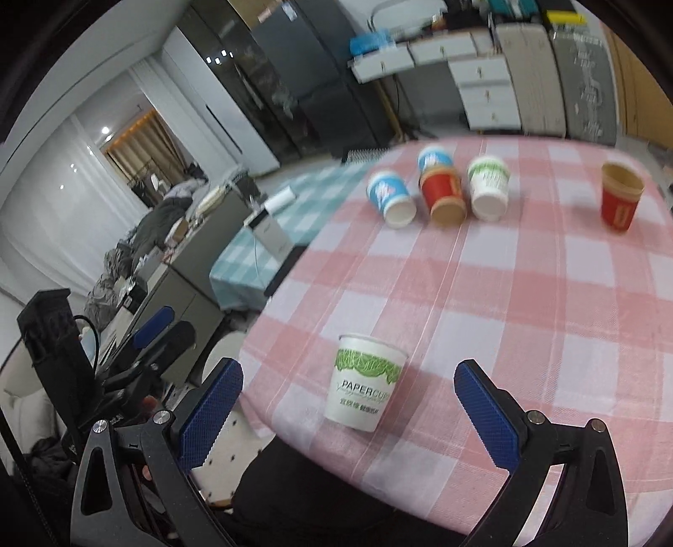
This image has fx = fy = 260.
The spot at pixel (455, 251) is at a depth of 339 millimeters.
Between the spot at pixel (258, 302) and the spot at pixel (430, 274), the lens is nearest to the spot at pixel (430, 274).
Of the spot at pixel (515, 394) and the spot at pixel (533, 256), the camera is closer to the spot at pixel (515, 394).
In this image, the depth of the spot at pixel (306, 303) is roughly 414 millimeters.
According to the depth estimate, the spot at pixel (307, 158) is 2437 millimeters from the camera.
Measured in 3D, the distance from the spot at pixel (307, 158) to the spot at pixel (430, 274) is 2568 millimeters.
